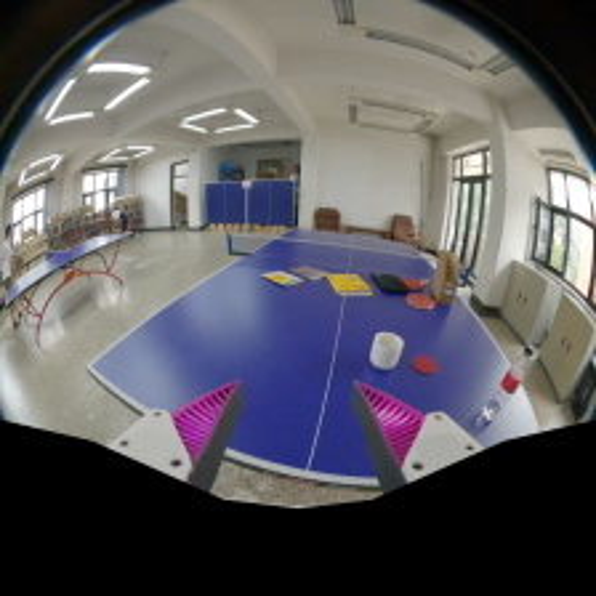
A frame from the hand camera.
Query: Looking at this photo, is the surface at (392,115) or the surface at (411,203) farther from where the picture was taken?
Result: the surface at (411,203)
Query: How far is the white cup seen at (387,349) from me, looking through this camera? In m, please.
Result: 0.62 metres
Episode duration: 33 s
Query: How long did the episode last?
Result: 33 seconds
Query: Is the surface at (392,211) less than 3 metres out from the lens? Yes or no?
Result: no
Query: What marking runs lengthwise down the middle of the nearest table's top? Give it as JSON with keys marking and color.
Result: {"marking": "straight line", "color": "white"}
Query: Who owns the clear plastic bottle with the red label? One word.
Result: Unknown
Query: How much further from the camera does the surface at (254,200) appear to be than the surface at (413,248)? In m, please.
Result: 4.02 metres
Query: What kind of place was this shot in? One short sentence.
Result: It's an indoor recreation room with table tennis tables.
